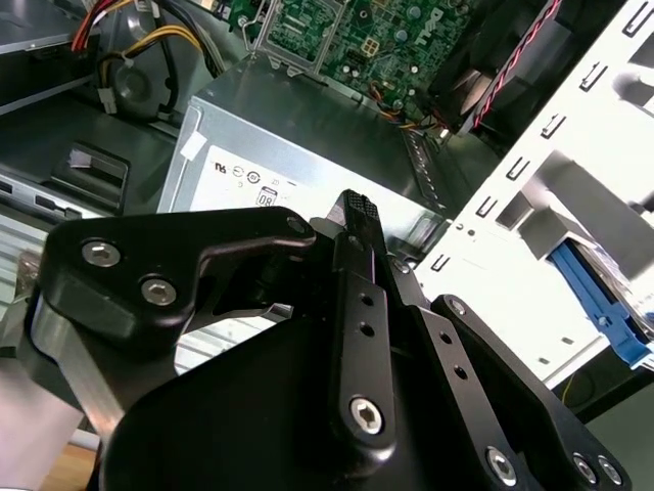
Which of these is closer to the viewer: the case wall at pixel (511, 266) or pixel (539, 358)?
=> case wall at pixel (511, 266)
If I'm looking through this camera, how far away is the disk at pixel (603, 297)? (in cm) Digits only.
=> 29.7
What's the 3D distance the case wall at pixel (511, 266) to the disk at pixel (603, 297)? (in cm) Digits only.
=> 12.6
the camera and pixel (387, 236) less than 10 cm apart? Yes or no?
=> no
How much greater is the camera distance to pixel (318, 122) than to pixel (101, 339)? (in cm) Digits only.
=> 17.0
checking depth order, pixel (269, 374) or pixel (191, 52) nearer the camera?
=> pixel (269, 374)
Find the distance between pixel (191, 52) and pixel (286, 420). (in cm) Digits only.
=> 32.3
